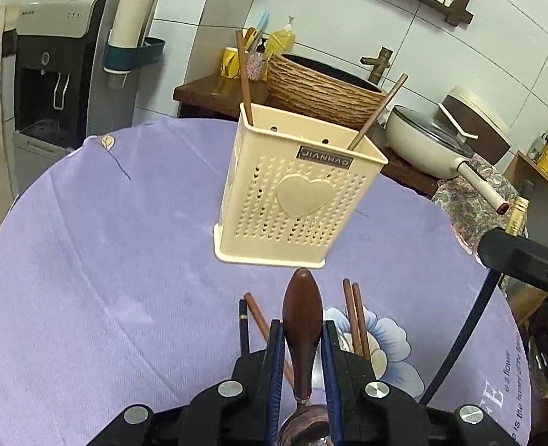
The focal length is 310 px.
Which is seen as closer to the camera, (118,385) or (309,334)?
(309,334)

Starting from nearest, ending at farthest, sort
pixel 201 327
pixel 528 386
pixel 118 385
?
1. pixel 118 385
2. pixel 201 327
3. pixel 528 386

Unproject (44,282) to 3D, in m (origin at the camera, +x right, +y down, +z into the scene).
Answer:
(-0.226, 0.051, 0.239)

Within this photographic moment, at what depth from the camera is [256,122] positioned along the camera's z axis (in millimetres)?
307

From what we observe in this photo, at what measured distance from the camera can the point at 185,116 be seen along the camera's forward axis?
90.8 cm

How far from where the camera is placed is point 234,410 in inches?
2.76

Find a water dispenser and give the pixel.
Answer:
[59, 74]

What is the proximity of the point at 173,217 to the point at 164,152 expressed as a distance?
0.155 m

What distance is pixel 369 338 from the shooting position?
1.003ft

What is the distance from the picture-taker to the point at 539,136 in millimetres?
994

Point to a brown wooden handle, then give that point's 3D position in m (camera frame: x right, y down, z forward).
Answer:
[301,317], at (0.010, 0.034, 0.108)

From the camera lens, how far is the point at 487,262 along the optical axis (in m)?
0.123

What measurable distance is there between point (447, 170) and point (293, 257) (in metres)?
0.642

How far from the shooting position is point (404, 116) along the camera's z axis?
77.7 cm

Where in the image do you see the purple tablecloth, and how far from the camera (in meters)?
(99, 276), 0.270 meters

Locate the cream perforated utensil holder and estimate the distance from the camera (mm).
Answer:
[296, 205], 304 mm

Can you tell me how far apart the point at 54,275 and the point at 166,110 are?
78.1 centimetres

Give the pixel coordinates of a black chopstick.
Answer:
(244, 327)

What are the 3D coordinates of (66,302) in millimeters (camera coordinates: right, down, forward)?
(-194, 67, 234)

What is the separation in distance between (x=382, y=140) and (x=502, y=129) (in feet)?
1.621

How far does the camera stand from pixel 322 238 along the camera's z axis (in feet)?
1.133

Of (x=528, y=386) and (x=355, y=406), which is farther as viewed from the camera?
(x=528, y=386)
